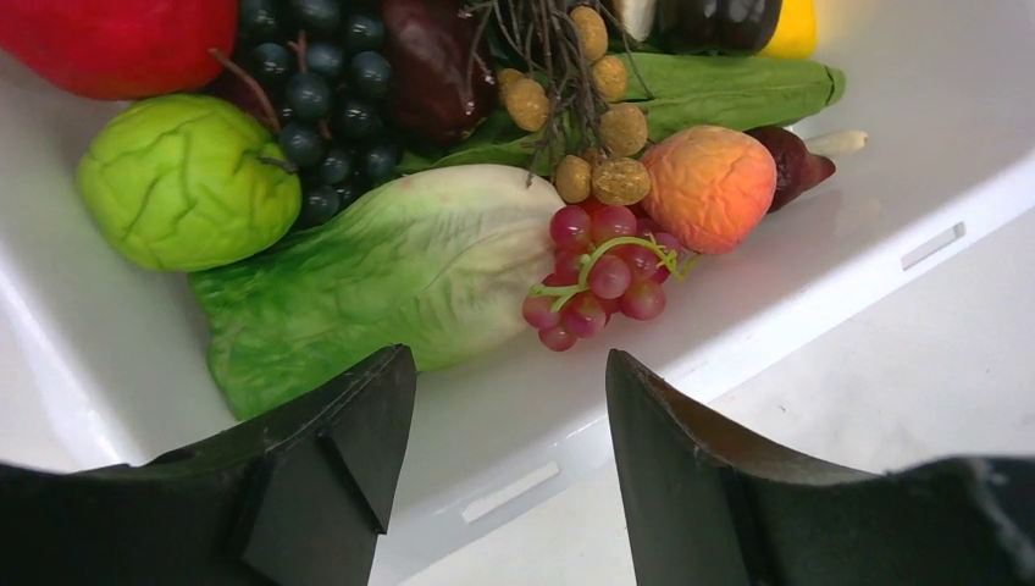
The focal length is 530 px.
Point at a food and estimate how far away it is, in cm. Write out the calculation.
Position in the image: (188, 189)
Edge pixels: (103, 234), (269, 134)
Span in pixels = sqrt((269 - 103)**2 + (234 - 134)**2) = 194 px
Real span ~ 6.8 cm
Depth = focal length * real span / span in pixels = 530 * 6.8 / 194 = 18.6 cm
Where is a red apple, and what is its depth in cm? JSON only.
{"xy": [116, 49], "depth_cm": 15.8}
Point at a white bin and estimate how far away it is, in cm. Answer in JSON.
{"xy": [109, 397], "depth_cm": 15.5}
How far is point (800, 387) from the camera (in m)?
0.398
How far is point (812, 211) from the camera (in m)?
0.285
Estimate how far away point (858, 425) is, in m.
0.418
